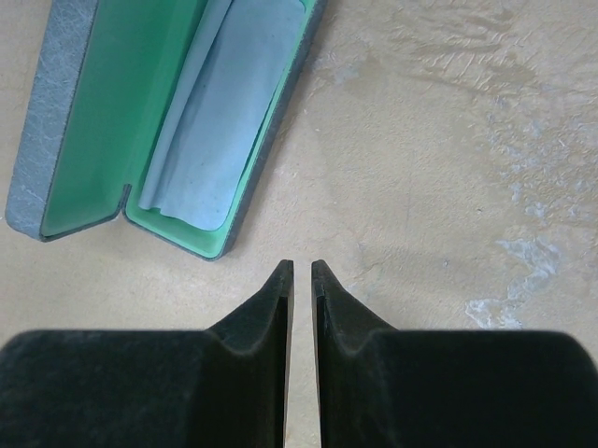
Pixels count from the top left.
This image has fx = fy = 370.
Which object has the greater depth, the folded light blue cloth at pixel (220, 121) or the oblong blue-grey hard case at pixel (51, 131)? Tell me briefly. The folded light blue cloth sits farther back.
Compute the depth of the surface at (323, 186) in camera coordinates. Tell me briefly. Around 0.203 m.
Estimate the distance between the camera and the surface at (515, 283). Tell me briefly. It's 0.190 m away.
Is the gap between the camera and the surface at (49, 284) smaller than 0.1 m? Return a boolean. false
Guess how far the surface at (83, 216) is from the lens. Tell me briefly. 0.178 m or so.
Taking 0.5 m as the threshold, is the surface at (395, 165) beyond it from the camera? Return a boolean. false
